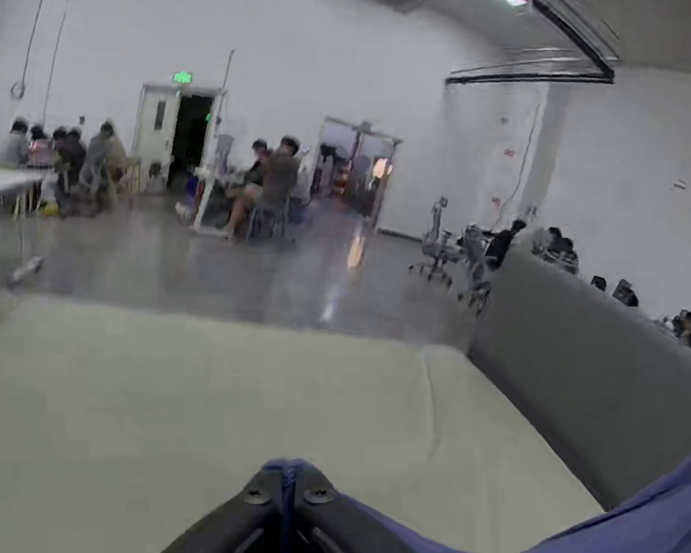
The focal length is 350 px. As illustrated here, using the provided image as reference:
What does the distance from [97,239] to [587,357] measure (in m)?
3.929

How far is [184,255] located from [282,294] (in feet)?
3.742

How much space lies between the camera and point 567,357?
1.025 m

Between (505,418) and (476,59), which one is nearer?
(505,418)

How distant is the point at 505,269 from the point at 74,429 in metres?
1.526

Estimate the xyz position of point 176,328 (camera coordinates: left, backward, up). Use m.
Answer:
(0.558, -1.065, -0.166)

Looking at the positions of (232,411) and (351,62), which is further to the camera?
(351,62)

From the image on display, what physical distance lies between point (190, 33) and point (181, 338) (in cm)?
675.2

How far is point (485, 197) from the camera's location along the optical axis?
797.7 centimetres

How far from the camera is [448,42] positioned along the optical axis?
6.679 meters

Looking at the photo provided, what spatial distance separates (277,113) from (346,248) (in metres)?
3.076

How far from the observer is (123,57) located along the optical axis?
16.046 ft

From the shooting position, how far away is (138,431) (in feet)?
2.023

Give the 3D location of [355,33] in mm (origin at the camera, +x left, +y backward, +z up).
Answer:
(-393, -6151, 4932)

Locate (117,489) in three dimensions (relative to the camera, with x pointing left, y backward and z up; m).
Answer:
(0.407, -0.465, -0.388)

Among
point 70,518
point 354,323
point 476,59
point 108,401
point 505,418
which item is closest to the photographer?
point 70,518

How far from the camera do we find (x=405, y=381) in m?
1.188

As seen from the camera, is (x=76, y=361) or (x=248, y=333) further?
(x=248, y=333)

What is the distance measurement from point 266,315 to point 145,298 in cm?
91.5

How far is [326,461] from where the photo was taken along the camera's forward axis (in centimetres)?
72.6

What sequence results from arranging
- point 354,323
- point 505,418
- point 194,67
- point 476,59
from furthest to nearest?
point 476,59, point 194,67, point 354,323, point 505,418

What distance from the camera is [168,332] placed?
1025mm

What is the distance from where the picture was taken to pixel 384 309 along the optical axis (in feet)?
11.463
